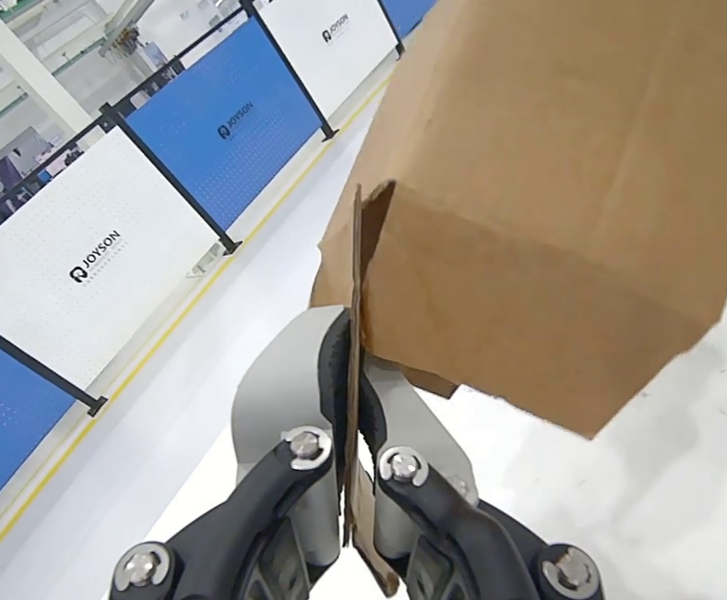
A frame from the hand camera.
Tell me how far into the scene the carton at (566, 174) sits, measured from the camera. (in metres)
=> 0.1 m or so.
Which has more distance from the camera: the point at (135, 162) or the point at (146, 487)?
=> Probably the point at (135, 162).
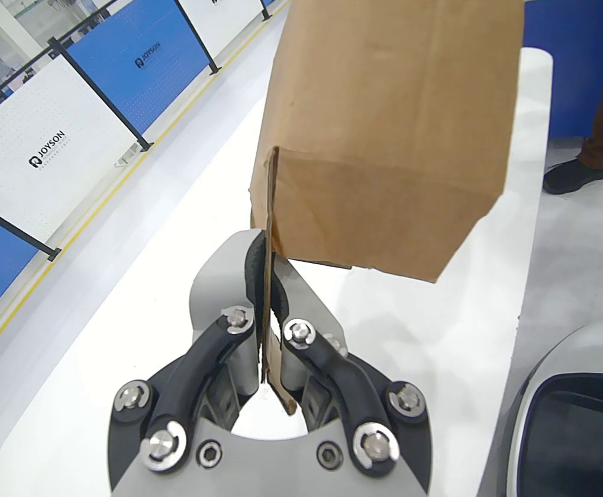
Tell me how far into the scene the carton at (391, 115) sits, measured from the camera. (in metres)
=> 0.1 m or so.
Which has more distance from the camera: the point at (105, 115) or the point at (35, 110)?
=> Probably the point at (105, 115).
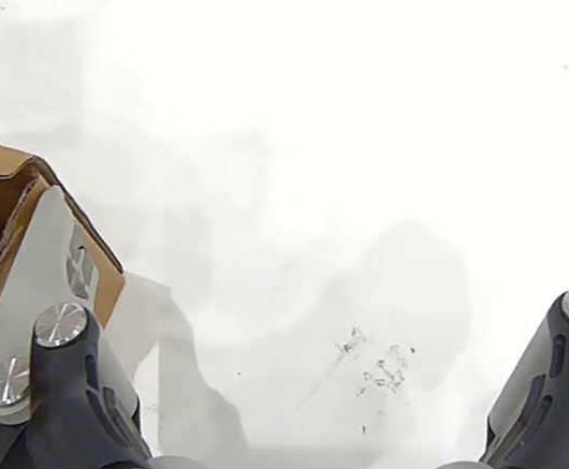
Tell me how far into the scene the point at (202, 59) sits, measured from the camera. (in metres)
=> 0.2 m or so.
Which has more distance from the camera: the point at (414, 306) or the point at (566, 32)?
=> Probably the point at (566, 32).
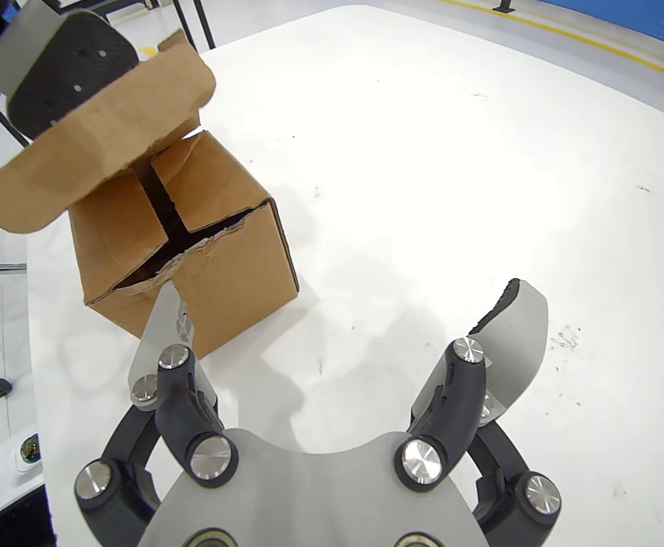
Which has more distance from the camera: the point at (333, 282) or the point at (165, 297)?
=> Probably the point at (333, 282).
